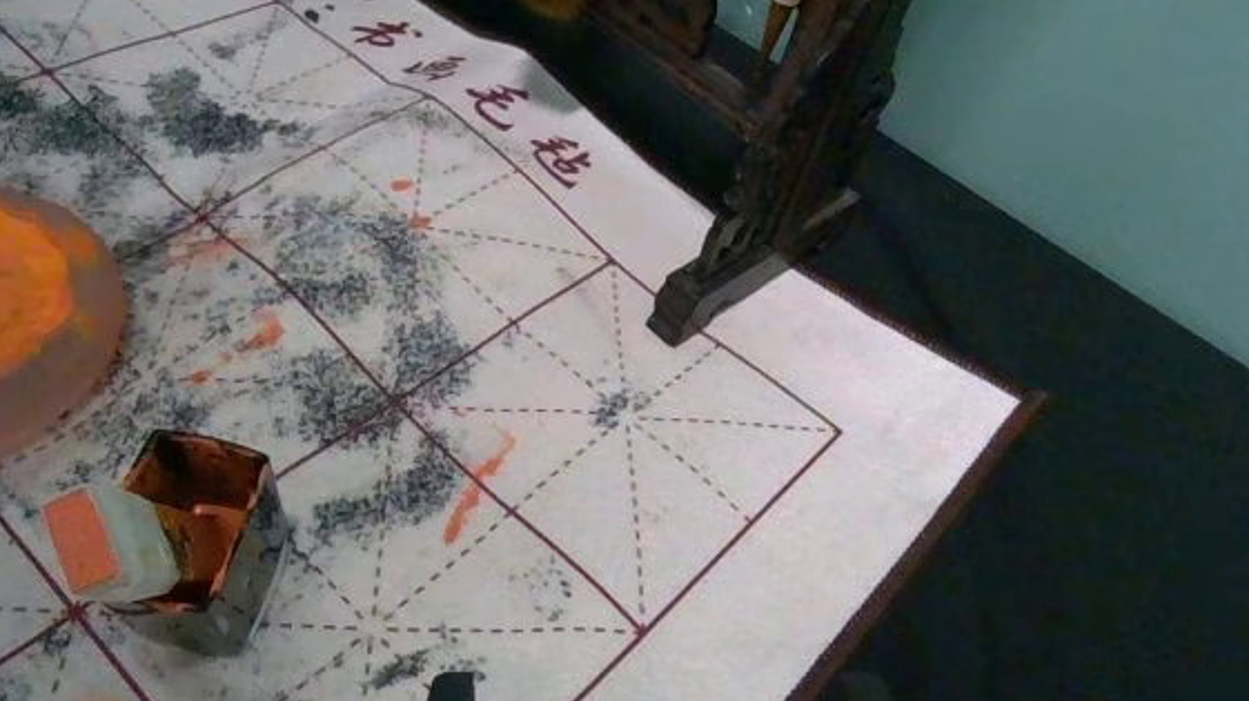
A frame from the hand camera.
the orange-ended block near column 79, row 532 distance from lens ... 140 mm
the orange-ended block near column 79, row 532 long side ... 16 mm
